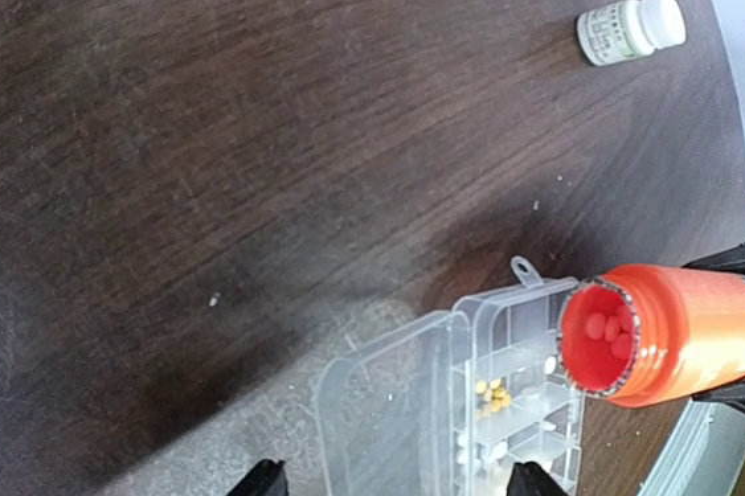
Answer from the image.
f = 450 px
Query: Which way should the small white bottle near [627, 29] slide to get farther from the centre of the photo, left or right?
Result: Right
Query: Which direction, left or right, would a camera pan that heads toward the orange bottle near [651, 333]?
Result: Right
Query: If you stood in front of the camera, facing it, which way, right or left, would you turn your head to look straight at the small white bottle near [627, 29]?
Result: Left
